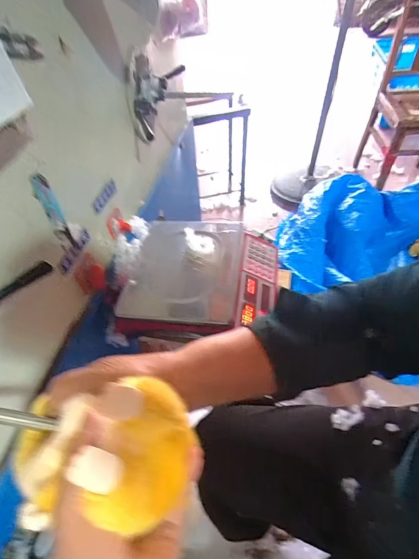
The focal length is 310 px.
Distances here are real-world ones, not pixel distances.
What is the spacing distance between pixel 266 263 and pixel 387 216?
103.3 centimetres

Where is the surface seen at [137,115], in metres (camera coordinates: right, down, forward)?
(-0.159, -0.359, 0.719)

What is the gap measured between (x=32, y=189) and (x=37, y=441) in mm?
345

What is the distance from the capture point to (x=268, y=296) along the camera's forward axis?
0.67 metres

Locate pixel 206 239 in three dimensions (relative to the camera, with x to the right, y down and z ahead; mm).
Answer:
(-7, -86, 687)

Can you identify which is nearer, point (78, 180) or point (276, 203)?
point (78, 180)

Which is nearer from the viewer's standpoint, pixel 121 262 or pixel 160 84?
pixel 121 262

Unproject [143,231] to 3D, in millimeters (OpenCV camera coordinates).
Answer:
(-154, -111, 740)

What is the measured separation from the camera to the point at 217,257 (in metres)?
0.69

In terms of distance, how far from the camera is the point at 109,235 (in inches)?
25.46

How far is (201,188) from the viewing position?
6.359 feet

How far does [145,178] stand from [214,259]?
1.029ft

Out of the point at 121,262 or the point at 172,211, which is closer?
the point at 121,262

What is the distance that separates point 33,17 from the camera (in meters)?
0.43

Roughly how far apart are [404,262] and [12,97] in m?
1.48

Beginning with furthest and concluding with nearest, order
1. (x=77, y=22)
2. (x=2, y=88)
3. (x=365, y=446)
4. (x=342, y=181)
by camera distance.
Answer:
(x=342, y=181), (x=77, y=22), (x=365, y=446), (x=2, y=88)

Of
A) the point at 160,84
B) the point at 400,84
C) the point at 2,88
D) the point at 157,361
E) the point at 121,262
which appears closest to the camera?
the point at 157,361

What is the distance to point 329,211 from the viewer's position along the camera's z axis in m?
1.32

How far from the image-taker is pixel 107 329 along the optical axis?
0.62m

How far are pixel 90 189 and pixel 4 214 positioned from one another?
8.38 inches

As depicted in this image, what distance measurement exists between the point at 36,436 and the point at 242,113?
4.826ft

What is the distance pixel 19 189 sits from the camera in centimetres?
42.2

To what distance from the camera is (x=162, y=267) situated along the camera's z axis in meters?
0.75
